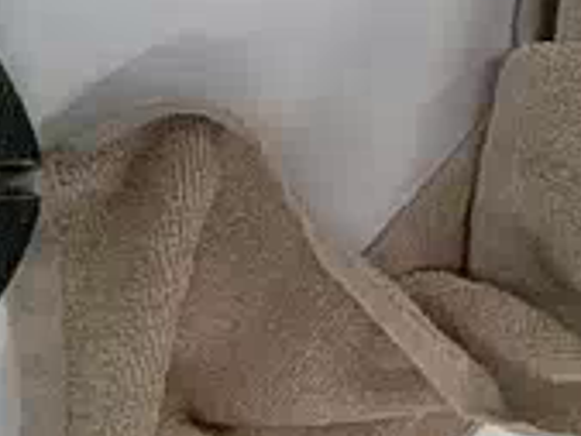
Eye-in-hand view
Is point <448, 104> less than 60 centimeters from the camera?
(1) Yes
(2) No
(1) Yes
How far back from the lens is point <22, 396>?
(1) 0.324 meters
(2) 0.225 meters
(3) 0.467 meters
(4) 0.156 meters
(2) 0.225 meters
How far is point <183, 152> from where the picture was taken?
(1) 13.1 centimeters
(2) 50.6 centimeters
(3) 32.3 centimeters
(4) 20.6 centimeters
(4) 20.6 centimeters
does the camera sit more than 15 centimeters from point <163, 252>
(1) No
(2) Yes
(2) Yes
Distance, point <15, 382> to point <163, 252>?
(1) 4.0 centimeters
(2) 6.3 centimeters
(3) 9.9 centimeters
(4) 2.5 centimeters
(2) 6.3 centimeters
